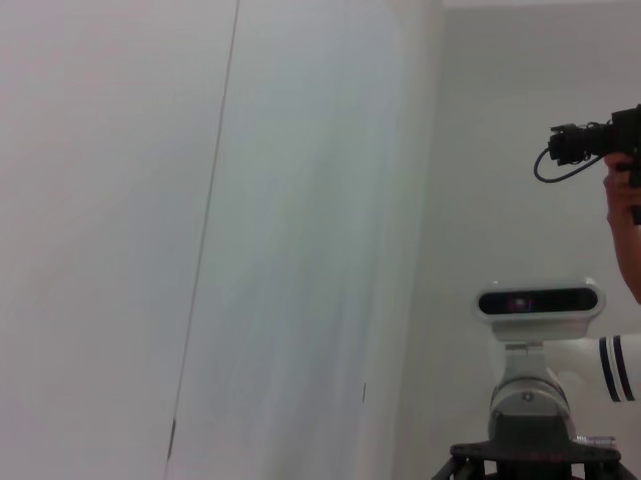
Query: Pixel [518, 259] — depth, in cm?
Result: 166.0
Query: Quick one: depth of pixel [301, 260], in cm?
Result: 99.8
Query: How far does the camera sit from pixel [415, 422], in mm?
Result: 1668
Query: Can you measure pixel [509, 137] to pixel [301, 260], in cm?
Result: 98.1
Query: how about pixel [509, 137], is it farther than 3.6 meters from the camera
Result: No.
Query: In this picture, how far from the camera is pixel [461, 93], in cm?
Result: 179.8
